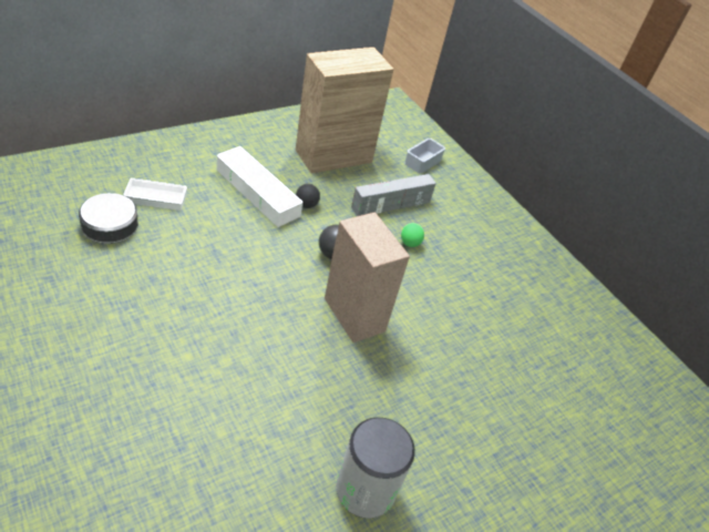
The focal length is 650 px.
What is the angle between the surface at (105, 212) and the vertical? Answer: roughly 90°
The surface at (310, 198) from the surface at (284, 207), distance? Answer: roughly 55 millimetres
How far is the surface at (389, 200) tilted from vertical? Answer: roughly 0°
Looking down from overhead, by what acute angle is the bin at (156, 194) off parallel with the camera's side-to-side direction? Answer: roughly 2°
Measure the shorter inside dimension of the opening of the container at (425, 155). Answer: roughly 38 millimetres
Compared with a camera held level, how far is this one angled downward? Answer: roughly 45°
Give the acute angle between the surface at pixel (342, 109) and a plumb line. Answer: roughly 0°
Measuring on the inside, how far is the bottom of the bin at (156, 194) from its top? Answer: roughly 15 millimetres
